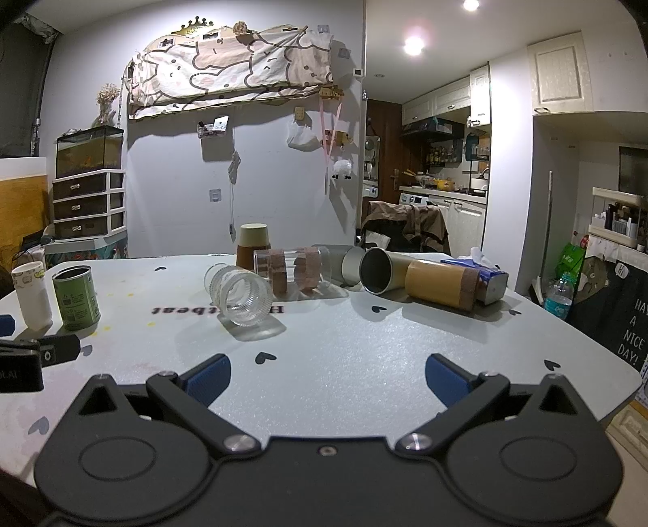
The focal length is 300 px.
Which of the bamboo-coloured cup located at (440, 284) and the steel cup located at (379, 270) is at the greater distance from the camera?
The steel cup, I'd say.

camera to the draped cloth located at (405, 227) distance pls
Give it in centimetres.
It's 141.1 centimetres away.

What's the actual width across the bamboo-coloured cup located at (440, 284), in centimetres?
Something like 6.6 centimetres.

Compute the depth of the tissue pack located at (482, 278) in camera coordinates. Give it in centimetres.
It's 47.4 centimetres away.

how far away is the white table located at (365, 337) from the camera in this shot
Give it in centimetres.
Roughly 39.0 centimetres from the viewpoint.

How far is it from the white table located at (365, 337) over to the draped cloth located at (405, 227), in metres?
roughly 1.120 metres

